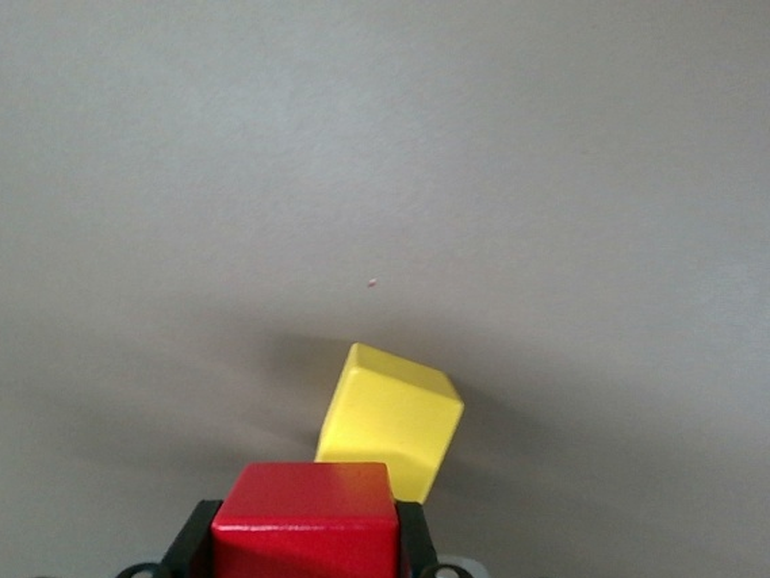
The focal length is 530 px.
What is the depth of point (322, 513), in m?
0.140
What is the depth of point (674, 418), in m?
0.265
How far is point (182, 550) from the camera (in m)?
0.128
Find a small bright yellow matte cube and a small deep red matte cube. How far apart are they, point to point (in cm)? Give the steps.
Small bright yellow matte cube: at (395, 409), depth ≈ 21.8 cm
Small deep red matte cube: at (305, 531), depth ≈ 13.6 cm
Offset in the image plane ≈ 3.7 cm
Depth offset = 21.8 - 13.6 = 8.2 cm
Distance = √(offset in the image plane² + depth offset²) = √(3.7² + 8.2²) = 9.0 cm
